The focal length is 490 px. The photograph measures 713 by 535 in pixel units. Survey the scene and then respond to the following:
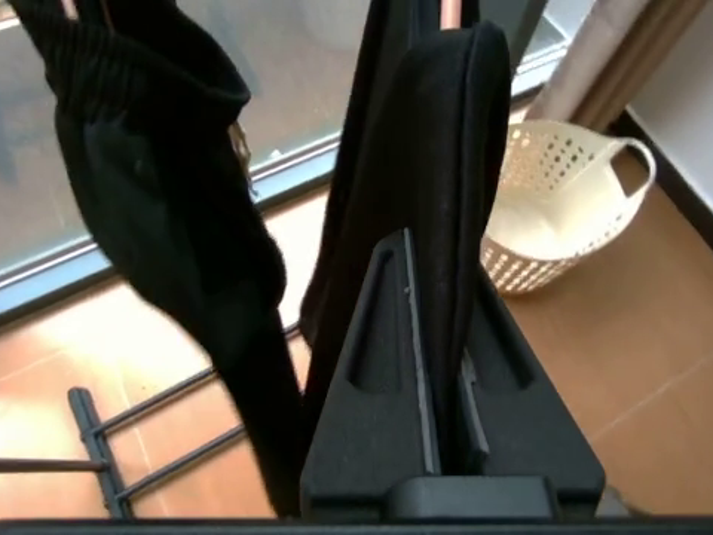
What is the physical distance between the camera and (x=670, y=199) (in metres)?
1.528

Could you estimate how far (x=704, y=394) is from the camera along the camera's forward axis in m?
1.253

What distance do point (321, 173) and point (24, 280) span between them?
856 millimetres

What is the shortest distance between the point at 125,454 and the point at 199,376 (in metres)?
0.244

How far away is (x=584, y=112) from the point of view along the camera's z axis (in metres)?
1.354

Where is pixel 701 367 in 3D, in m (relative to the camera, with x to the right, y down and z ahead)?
(0.971, 0.282, 1.285)

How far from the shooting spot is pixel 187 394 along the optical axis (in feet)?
4.149

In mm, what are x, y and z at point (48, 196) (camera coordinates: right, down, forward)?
(-731, -168, 1188)

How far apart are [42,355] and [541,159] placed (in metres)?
1.451

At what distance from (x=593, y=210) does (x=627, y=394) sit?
509 mm

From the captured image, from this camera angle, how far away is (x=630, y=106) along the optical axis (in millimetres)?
1558

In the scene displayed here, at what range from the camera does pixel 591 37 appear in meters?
1.132

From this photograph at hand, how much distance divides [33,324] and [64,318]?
80 mm

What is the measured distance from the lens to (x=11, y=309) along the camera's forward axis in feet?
4.325

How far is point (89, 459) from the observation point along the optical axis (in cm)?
119.4

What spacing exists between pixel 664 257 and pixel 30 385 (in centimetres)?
183.1

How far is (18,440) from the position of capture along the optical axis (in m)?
1.225

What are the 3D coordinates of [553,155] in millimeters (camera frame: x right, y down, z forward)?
(544, -310, 1297)
